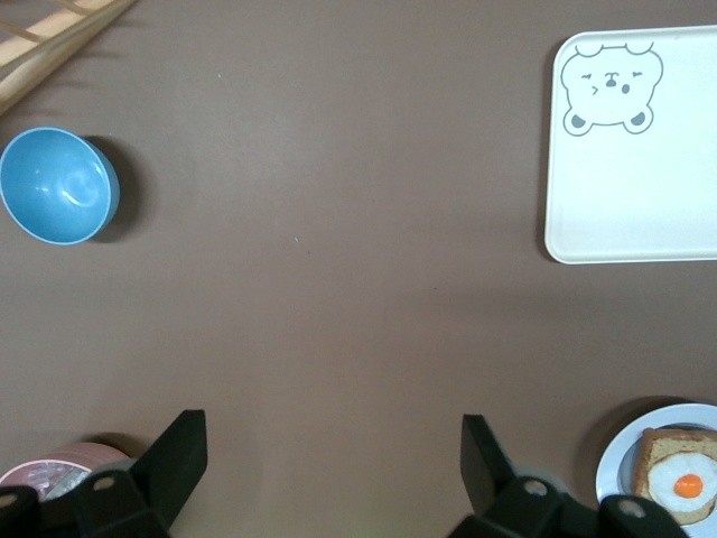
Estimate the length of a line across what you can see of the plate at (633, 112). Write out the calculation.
Actual size ≈ 27.0 cm
Edge pixels: (630, 30), (630, 261)
Apparent size = 261 - 30 = 231 px
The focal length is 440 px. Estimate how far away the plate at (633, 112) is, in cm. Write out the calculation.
Depth = focal length * actual size / apparent size = 440 * 27.0 / 231 = 51.4 cm
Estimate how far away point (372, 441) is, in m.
0.62
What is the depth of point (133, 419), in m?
0.62
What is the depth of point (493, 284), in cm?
56.1
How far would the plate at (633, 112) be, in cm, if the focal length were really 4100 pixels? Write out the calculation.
Depth = focal length * actual size / apparent size = 4100 * 27.0 / 231 = 479.2 cm
